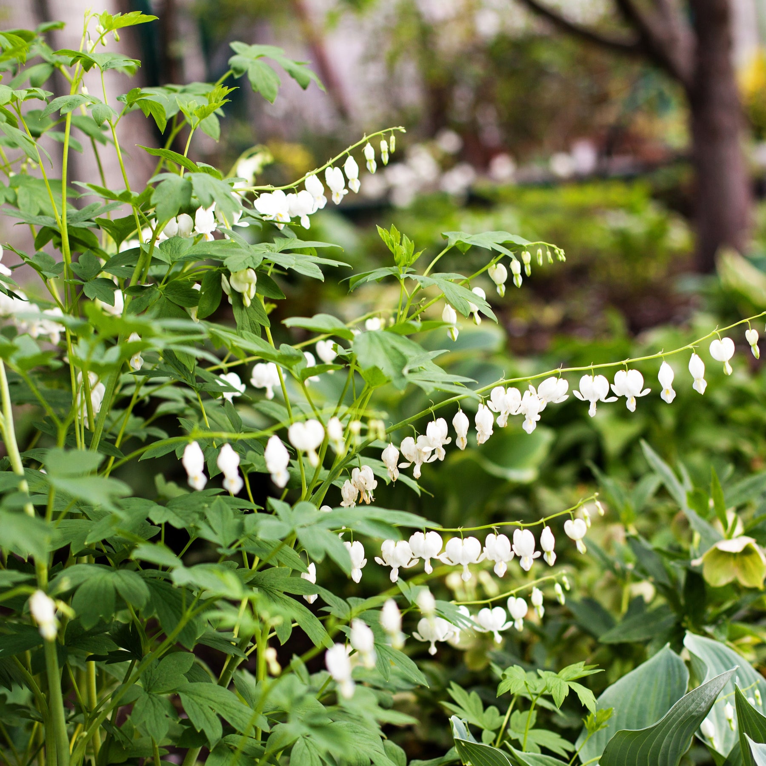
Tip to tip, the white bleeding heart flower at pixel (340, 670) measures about 3 cm.
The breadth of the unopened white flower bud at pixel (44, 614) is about 1 cm.
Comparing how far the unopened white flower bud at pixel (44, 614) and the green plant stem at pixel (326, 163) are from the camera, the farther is the green plant stem.
